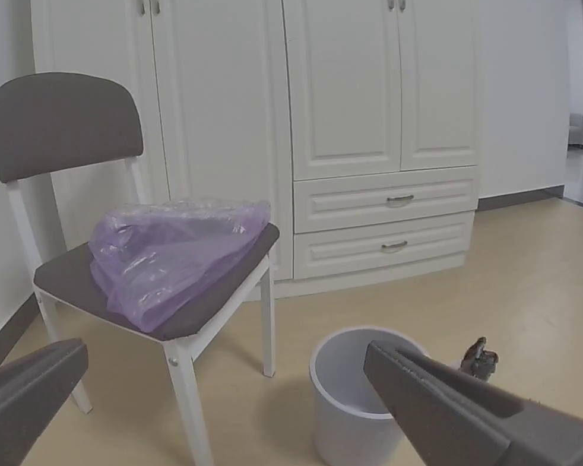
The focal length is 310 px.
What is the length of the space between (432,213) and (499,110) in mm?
1214

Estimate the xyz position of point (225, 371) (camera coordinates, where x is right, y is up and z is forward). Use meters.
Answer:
(-0.169, -0.392, 0.818)

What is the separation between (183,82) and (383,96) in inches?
25.62

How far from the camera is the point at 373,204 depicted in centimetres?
109.6

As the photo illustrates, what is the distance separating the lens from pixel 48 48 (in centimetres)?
63.2

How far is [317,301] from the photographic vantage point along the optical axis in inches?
45.17

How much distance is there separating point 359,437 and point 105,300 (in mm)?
466

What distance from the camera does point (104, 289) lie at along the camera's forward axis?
36.6cm

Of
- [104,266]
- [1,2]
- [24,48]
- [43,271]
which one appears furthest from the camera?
[24,48]

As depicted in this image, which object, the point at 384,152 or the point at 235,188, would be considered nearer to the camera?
the point at 235,188

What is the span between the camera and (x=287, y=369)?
839 millimetres

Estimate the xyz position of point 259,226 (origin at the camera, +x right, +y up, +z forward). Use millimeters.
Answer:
(-60, 12, 585)

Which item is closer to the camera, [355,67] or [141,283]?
[141,283]

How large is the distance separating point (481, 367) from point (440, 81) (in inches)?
35.68

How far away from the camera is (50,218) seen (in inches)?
40.34

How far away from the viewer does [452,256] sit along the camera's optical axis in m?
1.302

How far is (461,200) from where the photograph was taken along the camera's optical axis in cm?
119.6

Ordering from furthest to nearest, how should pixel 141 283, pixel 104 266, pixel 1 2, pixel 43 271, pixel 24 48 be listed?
pixel 24 48 > pixel 1 2 > pixel 43 271 > pixel 104 266 > pixel 141 283

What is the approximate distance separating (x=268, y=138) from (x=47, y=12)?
0.815 metres

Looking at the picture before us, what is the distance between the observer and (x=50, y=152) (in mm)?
452

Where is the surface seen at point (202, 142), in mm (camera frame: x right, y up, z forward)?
(-265, 274, 873)

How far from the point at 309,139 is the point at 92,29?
76.0 cm

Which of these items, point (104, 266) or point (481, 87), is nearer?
point (104, 266)
